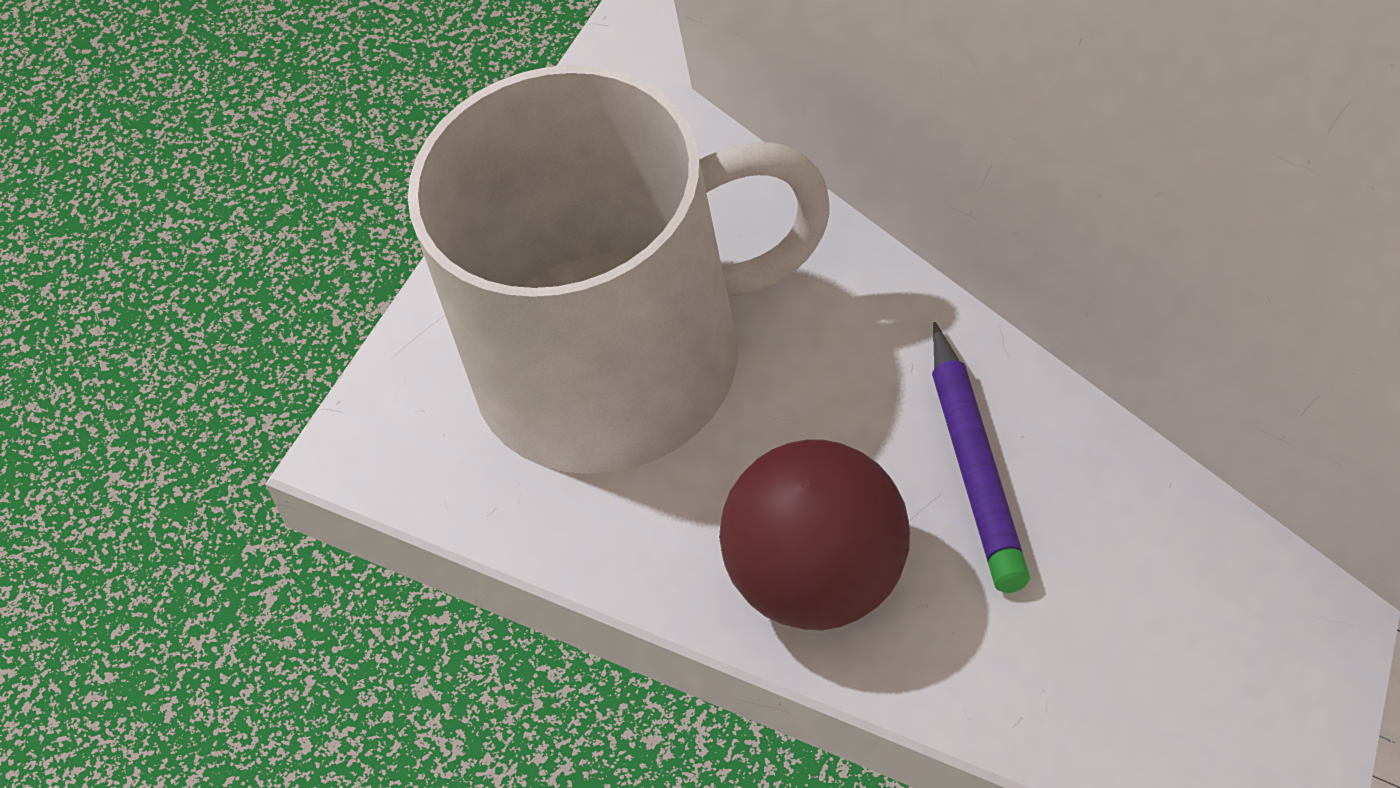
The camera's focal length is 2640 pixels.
The camera depth at point (758, 171) is 78.6 centimeters.
The ball at (814, 534) has a depth from the camera of 74.2 centimeters.
The depth of the mug at (580, 215) is 85.2 centimeters.
The camera's distance to the pen at (978, 468) comes out to 79.5 centimeters.
Along the camera's viewing axis, point (123, 68) is 191.0 centimeters out.
The distance between the lens and point (1263, 355) is 72.6 centimeters.
Point (791, 133) has a depth from the camera of 87.0 centimeters.
